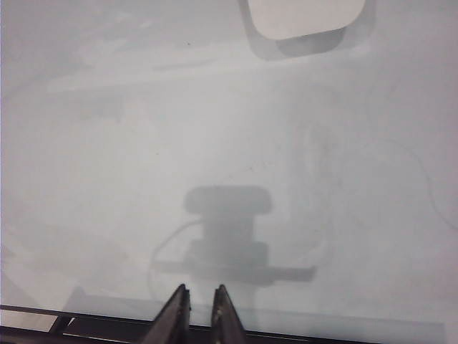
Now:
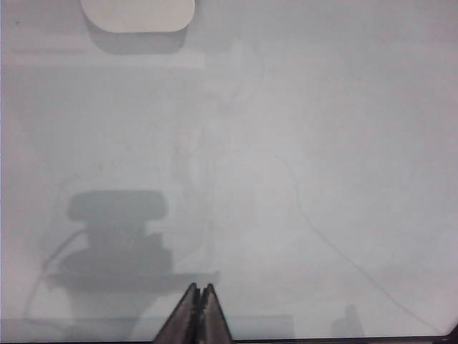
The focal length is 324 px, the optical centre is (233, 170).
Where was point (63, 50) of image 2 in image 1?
[228, 63]
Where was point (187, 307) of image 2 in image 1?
on the gripper
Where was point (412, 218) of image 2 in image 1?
out of view
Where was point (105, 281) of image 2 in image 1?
[263, 274]
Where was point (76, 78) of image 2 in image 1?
[239, 87]
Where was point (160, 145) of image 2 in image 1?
[315, 143]
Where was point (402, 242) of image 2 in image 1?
out of view
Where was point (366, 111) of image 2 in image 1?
out of view
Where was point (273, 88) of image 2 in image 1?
[446, 73]
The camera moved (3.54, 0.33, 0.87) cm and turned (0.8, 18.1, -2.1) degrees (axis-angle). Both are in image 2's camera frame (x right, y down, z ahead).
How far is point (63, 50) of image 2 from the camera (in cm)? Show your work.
Match in image 1: (228, 63)
Lens distortion: small
Corrected for the turn = (228, 63) rotated by (-0.8, -18.1, 2.1) degrees = (126, 60)
Parallax in x = 126 − 63 = 63 px
Pixels from centre = 126 − 233 = -107 px
Depth = (focal length × move right − pixels from centre × move ahead) ÷ parallax = (324 × 3.54 − (-107) × 0.87) ÷ 63 = (1146.96 − (-93.09)) ÷ 63 = 1240.05 ÷ 63 = 19.7 cm
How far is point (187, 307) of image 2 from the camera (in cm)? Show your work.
Match in image 1: it moves with the camera, so can't triangulate
Depth by eye ≈ 8.8 cm
